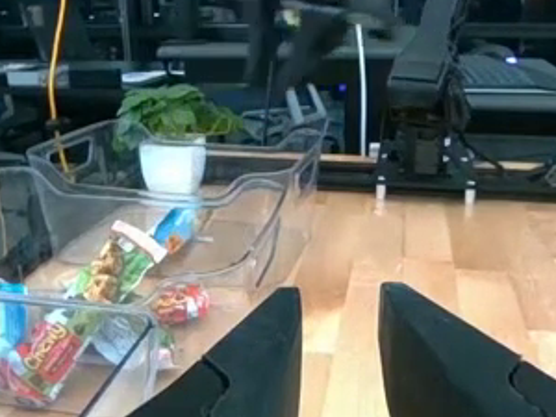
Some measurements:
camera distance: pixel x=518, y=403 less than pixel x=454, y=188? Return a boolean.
True
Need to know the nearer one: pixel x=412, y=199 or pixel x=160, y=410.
Pixel x=160, y=410.
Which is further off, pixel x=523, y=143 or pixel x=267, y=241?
Pixel x=523, y=143.
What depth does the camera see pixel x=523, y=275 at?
Approx. 542 millimeters.
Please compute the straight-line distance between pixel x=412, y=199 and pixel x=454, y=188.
Approx. 53 millimeters.
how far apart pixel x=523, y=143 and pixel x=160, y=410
Approx. 982 millimeters.
